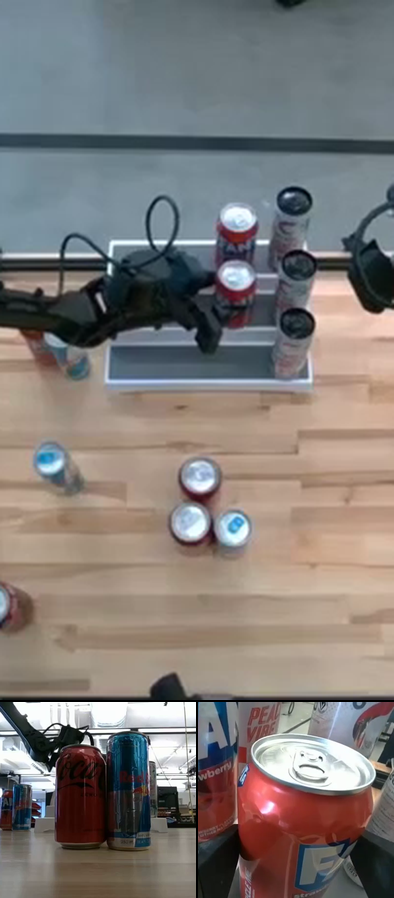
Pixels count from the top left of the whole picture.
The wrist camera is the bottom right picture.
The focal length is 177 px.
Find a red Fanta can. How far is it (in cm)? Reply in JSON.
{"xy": [306, 827], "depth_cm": 6.1}
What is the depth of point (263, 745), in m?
0.079
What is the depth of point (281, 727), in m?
3.287
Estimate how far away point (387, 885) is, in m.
0.071
